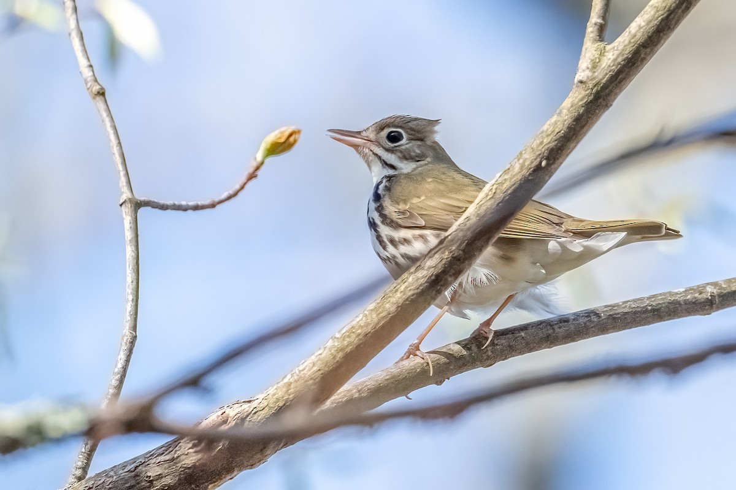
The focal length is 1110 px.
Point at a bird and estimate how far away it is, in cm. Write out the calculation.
Position in the image: (445, 198)
Opposite edges: (327, 130), (681, 236)
Apparent size = sqrt((681 - 327)^2 + (236 - 130)^2) = 370 px
True size: about 13.5 cm
Depth = focal length * true size / apparent size = 1110 * 13.5 / 370 = 40.5 cm
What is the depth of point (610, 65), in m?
0.272
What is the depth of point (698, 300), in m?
0.328
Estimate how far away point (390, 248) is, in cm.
41.0
